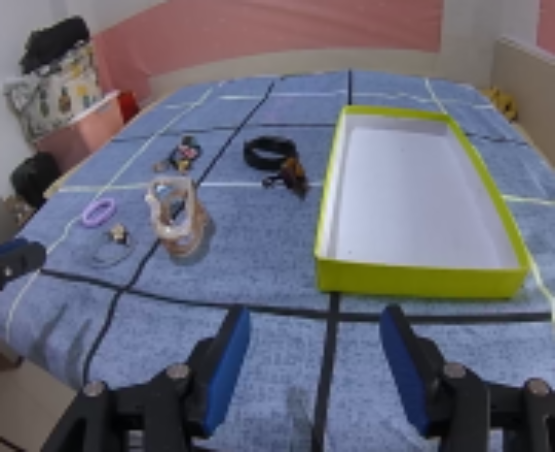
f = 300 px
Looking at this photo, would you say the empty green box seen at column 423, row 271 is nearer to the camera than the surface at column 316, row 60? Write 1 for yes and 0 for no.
1
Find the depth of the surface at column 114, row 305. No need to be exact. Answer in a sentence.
From the viewpoint of this photo, the surface at column 114, row 305 is 205mm away.
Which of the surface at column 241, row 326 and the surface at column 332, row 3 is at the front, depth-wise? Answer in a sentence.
Measured from the camera, the closer of the surface at column 241, row 326 and the surface at column 332, row 3 is the surface at column 241, row 326.
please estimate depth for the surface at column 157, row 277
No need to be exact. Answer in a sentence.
The distance between the camera and the surface at column 157, row 277 comes out to 227mm.
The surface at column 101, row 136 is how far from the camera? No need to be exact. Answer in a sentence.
From the viewpoint of this photo, the surface at column 101, row 136 is 1348mm away.
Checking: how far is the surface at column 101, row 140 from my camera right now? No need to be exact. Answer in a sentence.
The distance between the lens and the surface at column 101, row 140 is 1354mm.
